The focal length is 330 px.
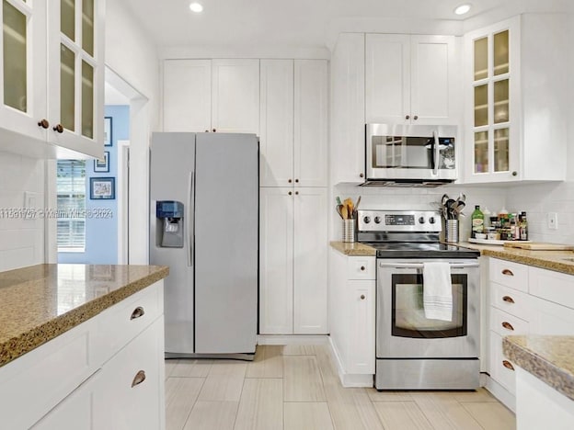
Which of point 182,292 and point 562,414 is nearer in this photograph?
point 562,414

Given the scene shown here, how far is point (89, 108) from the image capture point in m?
1.46

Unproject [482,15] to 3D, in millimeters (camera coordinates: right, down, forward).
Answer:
(1466, -1502, 2498)

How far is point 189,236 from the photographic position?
103 inches

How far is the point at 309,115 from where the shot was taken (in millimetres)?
3047

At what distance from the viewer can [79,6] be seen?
1.37m

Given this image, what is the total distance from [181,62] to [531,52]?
278cm

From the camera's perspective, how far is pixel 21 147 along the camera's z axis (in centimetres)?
130

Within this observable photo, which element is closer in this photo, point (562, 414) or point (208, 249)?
point (562, 414)

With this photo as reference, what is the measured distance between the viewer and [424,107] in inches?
106

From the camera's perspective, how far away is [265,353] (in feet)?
9.32

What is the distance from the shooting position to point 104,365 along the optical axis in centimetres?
101

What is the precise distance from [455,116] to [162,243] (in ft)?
8.50

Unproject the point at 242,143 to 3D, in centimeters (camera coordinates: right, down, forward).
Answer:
(-36, -57, 265)

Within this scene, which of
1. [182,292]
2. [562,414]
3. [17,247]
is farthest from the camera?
[182,292]

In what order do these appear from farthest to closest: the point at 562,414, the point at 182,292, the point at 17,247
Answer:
the point at 182,292 → the point at 17,247 → the point at 562,414

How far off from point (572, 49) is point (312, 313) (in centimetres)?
281

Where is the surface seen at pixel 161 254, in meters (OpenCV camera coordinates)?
(-0.99, 0.32, 2.63)

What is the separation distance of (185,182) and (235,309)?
108 centimetres

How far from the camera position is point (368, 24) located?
102 inches

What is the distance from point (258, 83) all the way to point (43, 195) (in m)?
2.02

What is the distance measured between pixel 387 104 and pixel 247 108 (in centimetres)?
122
